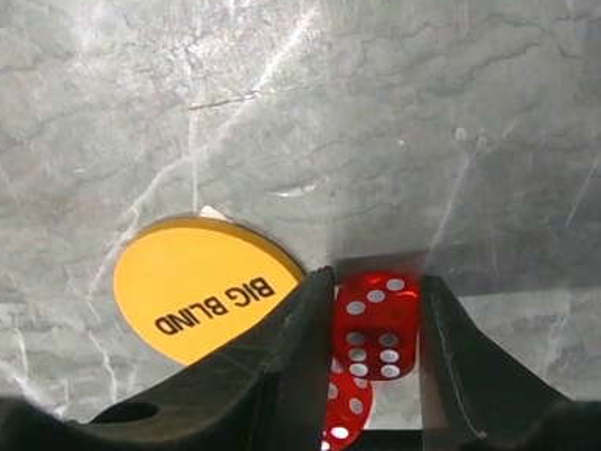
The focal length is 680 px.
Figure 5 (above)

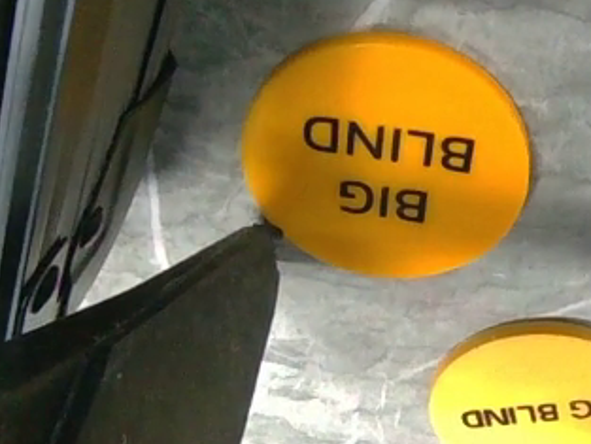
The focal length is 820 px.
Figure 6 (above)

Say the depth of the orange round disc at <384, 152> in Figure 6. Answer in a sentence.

I'd say 137 millimetres.

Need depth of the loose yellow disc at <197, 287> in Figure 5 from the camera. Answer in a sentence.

I'd estimate 163 millimetres.

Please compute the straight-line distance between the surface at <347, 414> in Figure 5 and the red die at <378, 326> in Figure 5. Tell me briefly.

26 millimetres

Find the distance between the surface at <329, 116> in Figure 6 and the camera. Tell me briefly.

136 millimetres from the camera.

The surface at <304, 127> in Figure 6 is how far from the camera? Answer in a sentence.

The surface at <304, 127> in Figure 6 sits about 138 millimetres away.

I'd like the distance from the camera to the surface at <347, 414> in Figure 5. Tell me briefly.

161 millimetres from the camera.

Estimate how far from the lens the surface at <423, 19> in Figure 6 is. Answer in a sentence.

It's 124 millimetres away.

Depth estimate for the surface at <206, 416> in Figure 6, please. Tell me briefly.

Depth: 125 millimetres.

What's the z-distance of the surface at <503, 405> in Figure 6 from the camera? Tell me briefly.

Somewhere near 171 millimetres.

